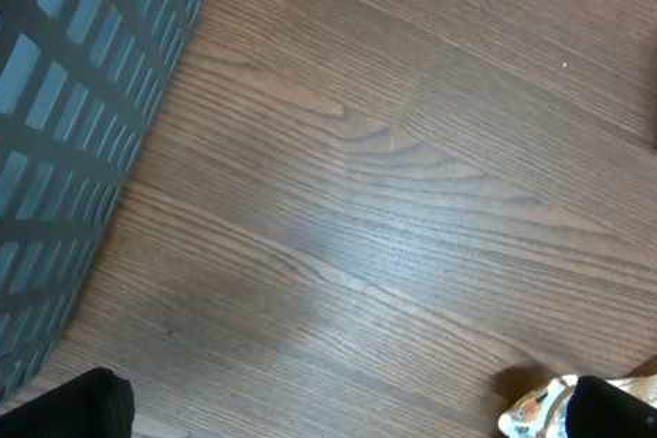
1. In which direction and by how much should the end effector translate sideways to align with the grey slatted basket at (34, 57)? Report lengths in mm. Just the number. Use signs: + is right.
-109
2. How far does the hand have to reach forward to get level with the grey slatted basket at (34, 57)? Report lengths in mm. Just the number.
100
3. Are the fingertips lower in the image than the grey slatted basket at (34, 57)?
yes
